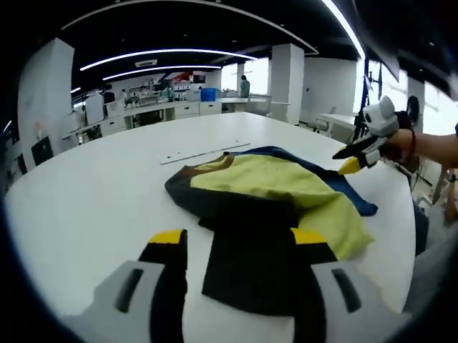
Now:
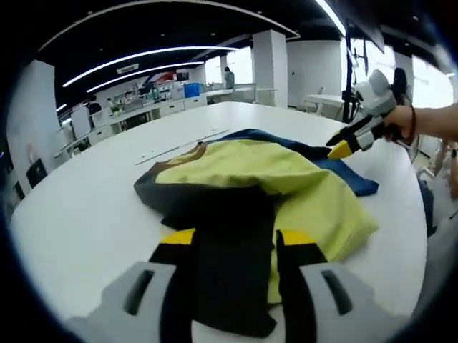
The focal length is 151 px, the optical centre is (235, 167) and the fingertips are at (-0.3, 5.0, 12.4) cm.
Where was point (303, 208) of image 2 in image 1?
[317, 222]
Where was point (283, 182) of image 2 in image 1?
[302, 199]
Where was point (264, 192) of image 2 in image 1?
[285, 206]
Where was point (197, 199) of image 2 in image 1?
[228, 206]
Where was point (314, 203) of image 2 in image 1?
[327, 218]
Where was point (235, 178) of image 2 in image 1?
[262, 191]
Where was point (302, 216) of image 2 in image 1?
[315, 228]
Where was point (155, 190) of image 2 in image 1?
[191, 194]
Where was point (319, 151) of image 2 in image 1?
[332, 174]
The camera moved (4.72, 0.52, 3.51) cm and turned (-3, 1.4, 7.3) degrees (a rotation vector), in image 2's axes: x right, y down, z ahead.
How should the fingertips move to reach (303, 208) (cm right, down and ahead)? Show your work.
Same point in image 1: (317, 222)
Lens distortion: too large to triangulate
Estimated depth ≈ 14.6 cm
Right of the camera ≈ 7.3 cm
Down from the camera ≈ 4.3 cm
Offset = (right, down, depth) - fingertips = (7.3, 4.3, 14.6) - (-0.3, 5.0, 12.4) = (7.6, -0.7, 2.2) cm
Between the fingers? no
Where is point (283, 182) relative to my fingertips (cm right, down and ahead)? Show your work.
Same point in image 1: (302, 199)
Lens distortion: too large to triangulate
Estimated depth ≈ 15.7 cm
Right of the camera ≈ 5.2 cm
Down from the camera ≈ 1.6 cm
Offset = (right, down, depth) - fingertips = (5.2, 1.6, 15.7) - (-0.3, 5.0, 12.4) = (5.5, -3.4, 3.3) cm
Between the fingers? no
